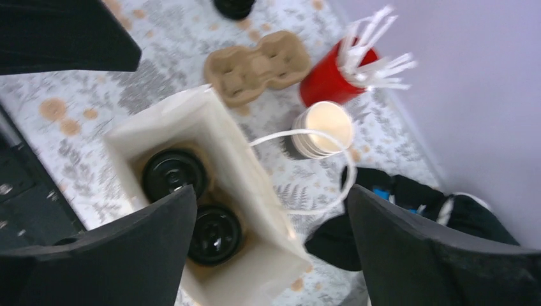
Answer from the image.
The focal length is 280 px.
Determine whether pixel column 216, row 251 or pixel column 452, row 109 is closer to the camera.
Pixel column 216, row 251
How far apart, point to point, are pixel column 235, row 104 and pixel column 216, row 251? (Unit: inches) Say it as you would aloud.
Ten inches
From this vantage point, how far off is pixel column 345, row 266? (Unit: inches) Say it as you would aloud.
Twenty-three inches
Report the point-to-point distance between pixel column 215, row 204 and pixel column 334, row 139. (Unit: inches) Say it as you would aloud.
Eight inches
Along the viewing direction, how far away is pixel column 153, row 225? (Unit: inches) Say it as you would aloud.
Four inches
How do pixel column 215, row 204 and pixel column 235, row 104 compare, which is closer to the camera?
Pixel column 215, row 204
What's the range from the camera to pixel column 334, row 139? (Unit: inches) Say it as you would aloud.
Eighteen inches
